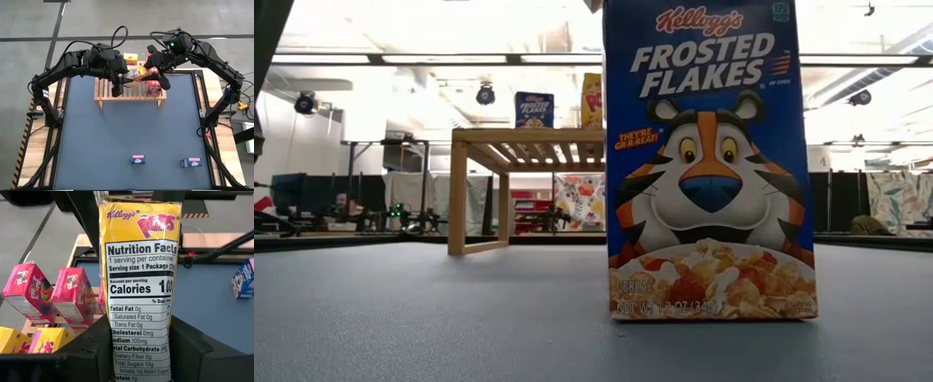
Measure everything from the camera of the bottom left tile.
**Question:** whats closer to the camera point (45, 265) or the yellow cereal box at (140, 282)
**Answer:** Of the yellow cereal box at (140, 282) and point (45, 265), the one nearer the lens is the yellow cereal box at (140, 282).

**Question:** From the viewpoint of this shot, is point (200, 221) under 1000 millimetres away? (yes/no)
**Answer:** no

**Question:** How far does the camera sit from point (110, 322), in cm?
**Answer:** In this image, the depth of point (110, 322) is roughly 8.4 centimetres.

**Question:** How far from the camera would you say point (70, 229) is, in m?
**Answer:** From the viewpoint of this photo, point (70, 229) is 2.200 metres away.

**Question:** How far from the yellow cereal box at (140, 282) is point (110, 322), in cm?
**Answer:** A straight line from point (110, 322) to the yellow cereal box at (140, 282) would be 2.5 centimetres long.

